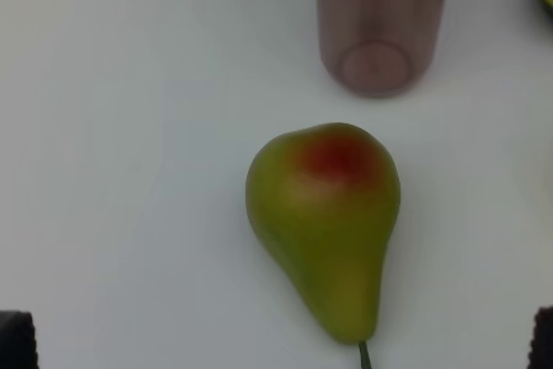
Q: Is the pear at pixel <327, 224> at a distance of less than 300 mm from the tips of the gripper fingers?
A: yes
